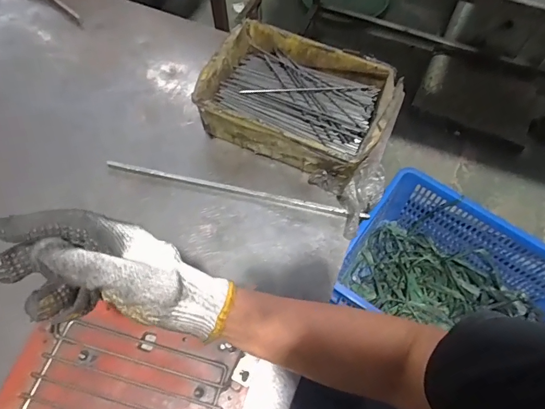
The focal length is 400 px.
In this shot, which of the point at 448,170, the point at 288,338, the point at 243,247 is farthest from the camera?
the point at 448,170

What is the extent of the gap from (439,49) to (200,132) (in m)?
1.414

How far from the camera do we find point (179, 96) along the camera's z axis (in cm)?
63.2

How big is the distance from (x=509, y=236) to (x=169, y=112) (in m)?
0.872

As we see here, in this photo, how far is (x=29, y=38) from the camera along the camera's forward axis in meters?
0.705

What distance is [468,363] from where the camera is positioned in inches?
10.25

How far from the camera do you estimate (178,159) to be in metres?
0.569

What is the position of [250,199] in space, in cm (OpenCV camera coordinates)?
(-2.9, -0.7, 53.7)

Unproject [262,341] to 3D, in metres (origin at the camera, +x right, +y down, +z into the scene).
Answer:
(-0.008, 0.116, 0.336)

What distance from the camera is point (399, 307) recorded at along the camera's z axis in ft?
3.545

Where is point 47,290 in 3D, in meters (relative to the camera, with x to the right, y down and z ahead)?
(-0.159, 0.061, 0.297)

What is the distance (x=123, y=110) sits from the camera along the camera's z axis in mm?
616

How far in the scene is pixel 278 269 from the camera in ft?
1.674

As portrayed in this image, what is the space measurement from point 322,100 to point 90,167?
33.4 centimetres

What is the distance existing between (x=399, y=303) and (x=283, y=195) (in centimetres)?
70.4

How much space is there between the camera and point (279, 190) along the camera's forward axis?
0.549 meters

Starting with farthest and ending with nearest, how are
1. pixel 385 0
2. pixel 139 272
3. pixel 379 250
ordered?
pixel 385 0, pixel 379 250, pixel 139 272

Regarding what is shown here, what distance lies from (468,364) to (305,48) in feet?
1.598

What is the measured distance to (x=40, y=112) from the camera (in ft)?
2.040

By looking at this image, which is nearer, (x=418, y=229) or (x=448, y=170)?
(x=418, y=229)

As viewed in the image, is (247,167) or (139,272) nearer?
(139,272)

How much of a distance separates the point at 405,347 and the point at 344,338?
0.053m

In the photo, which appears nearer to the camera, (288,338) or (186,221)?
(288,338)
